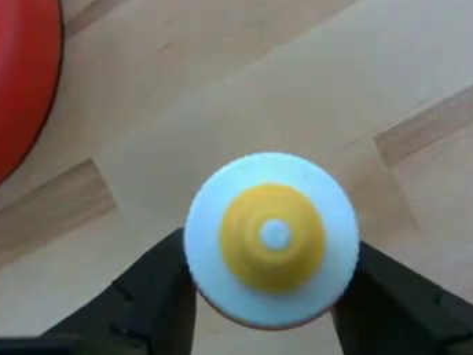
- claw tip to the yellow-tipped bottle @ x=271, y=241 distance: 35 mm.
